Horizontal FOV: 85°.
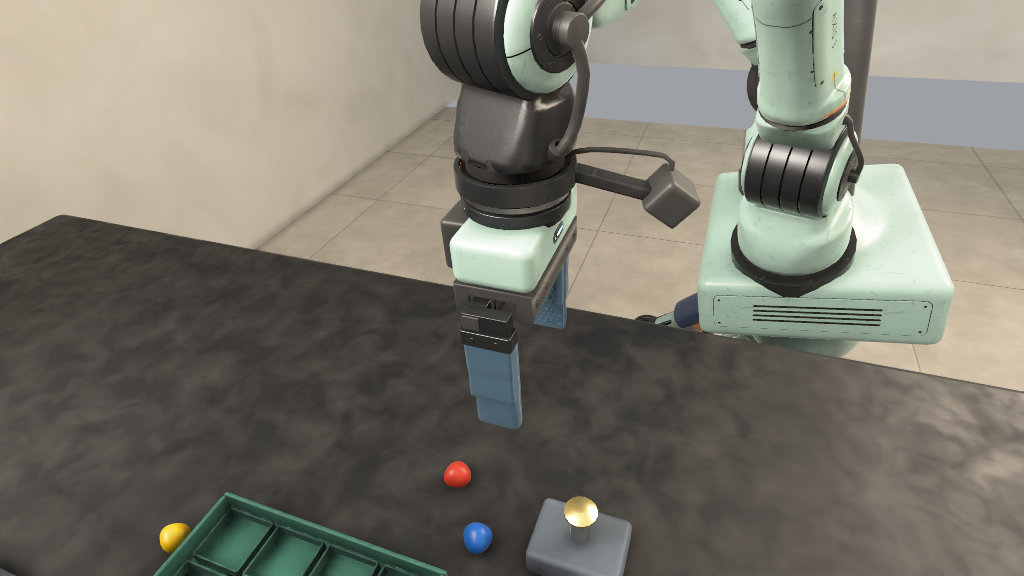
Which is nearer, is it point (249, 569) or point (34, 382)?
point (249, 569)

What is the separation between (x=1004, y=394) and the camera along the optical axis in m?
0.586

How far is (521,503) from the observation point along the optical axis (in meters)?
0.511

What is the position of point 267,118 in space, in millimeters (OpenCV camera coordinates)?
(-1032, -715, 2369)

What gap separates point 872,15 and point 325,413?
80.3 cm

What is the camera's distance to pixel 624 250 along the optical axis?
7.471 ft

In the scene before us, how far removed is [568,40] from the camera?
244mm

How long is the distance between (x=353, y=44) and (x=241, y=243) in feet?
3.882

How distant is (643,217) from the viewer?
2.486 metres

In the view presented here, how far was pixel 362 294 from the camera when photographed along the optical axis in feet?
2.576

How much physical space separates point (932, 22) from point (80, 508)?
15.883 feet

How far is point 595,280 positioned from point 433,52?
1.880 m

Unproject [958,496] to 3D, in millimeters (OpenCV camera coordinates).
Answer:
(394, 184, 496)

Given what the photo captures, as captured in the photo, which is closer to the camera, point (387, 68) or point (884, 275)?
point (884, 275)

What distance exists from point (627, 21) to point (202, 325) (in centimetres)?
430.8

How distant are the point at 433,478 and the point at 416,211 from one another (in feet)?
7.214

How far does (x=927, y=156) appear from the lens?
284.8cm

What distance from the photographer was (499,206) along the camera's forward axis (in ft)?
0.971

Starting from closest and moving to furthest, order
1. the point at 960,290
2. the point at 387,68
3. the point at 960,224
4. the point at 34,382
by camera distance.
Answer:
the point at 34,382 < the point at 960,290 < the point at 960,224 < the point at 387,68

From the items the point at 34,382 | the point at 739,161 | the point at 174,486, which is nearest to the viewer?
the point at 174,486

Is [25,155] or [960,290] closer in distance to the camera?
[25,155]

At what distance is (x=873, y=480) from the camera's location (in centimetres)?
51.3

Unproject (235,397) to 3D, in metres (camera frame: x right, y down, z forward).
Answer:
(-0.313, 0.124, 0.636)
